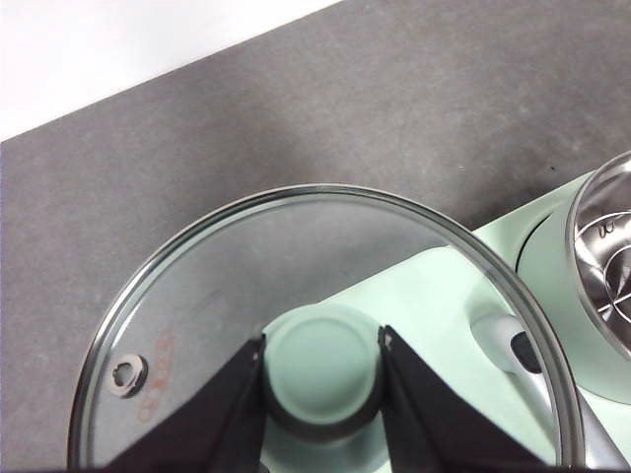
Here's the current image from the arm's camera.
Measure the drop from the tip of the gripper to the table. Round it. 26cm.
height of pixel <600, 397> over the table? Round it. 6cm.
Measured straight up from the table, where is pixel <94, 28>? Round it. 9cm.
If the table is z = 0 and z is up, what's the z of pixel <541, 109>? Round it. 0cm.
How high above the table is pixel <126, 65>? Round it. 3cm.
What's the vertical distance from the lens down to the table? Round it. 39cm.
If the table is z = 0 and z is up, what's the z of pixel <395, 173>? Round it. 0cm.
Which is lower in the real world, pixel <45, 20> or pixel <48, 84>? Pixel <48, 84>.
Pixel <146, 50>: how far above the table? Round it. 4cm.
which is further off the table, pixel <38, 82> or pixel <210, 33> Pixel <38, 82>.
